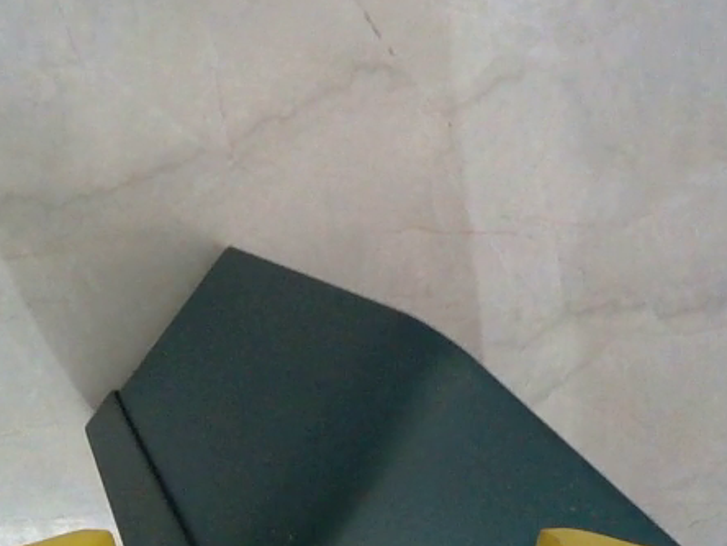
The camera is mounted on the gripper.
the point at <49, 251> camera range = 19 centimetres
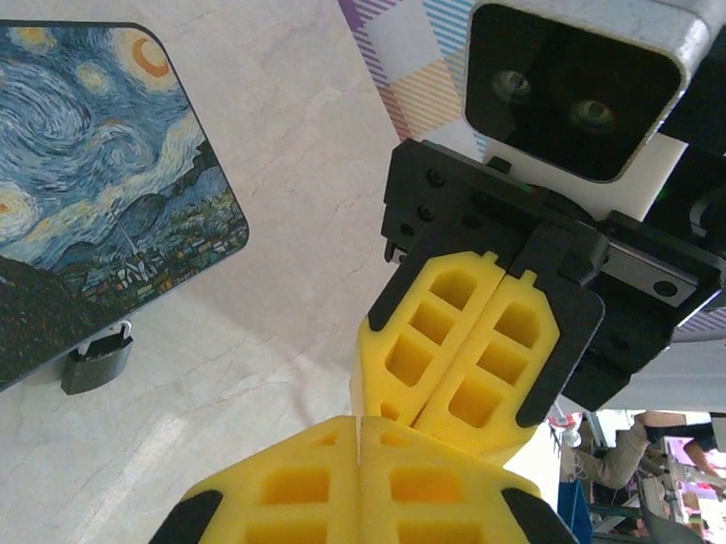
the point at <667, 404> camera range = 36 centimetres
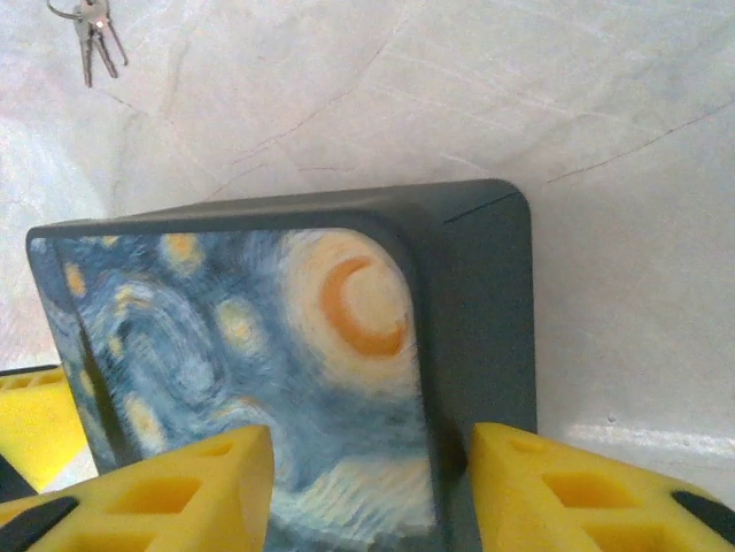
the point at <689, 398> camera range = 13 centimetres
